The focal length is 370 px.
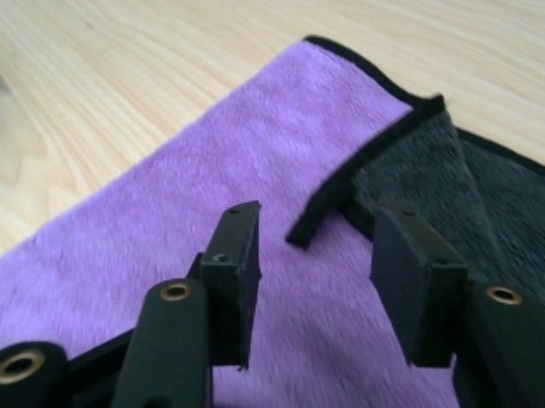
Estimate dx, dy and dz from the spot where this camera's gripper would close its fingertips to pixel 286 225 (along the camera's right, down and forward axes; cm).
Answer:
(-0.5, 0.1, 5.6)

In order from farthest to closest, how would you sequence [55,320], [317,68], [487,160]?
1. [317,68]
2. [487,160]
3. [55,320]

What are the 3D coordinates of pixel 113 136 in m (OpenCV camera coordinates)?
(-0.095, -0.040, 0.222)

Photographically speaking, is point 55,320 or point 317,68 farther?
point 317,68

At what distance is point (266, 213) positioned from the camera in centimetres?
17.3

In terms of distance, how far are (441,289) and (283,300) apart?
0.280ft

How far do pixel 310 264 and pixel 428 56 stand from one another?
177 mm

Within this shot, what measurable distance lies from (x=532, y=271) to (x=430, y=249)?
108 millimetres

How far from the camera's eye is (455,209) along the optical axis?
0.157m

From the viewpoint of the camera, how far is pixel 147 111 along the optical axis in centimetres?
23.3

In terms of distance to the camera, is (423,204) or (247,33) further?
(247,33)

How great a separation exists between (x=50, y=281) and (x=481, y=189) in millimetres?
199

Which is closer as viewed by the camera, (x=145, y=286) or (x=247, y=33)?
(x=145, y=286)

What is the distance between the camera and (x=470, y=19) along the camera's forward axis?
268 mm

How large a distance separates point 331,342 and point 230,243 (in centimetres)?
7.7

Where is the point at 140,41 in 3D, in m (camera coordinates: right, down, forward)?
(-0.099, -0.122, 0.278)

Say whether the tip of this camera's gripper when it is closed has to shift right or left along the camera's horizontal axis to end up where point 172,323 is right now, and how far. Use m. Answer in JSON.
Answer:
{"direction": "left", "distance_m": 0.028}

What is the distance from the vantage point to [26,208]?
0.197 meters

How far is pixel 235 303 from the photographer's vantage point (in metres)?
0.074

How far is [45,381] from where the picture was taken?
5.3 centimetres

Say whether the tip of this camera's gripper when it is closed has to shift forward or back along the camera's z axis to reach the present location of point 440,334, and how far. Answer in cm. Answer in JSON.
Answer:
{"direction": "back", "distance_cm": 3.8}

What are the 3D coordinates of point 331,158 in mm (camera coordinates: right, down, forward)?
(30, -23, 188)

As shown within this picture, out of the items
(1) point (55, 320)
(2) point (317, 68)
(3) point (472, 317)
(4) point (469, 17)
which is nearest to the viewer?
(3) point (472, 317)

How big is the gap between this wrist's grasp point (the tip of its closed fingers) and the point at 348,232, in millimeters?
55

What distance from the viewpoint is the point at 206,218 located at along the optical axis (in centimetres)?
17.3

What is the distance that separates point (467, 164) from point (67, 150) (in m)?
0.222

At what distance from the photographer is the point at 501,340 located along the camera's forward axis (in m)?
0.056
